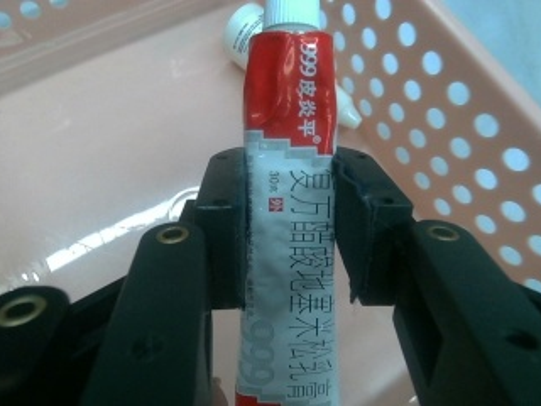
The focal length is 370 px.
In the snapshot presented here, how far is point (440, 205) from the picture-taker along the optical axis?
0.167m

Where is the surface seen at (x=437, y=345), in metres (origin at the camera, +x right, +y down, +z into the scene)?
(0.030, 0.025, 0.065)

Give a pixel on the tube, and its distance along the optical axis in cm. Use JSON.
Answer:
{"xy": [291, 181], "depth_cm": 9.6}

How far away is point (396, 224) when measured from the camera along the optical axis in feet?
0.260

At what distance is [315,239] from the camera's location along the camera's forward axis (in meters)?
0.097

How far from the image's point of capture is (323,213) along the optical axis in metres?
0.098

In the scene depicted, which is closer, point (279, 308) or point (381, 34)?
point (279, 308)

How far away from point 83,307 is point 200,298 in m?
0.024

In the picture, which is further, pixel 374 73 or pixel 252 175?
pixel 374 73

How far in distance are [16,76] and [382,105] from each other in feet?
0.635

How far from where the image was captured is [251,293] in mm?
96

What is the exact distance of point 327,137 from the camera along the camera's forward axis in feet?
0.309

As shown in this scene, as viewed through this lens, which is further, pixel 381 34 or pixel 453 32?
pixel 381 34

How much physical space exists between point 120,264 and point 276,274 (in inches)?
4.00

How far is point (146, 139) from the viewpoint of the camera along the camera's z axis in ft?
0.625

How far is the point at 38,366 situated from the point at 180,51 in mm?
196

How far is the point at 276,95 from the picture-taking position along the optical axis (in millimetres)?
91

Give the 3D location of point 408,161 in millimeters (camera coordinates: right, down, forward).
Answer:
(65, -19, 172)
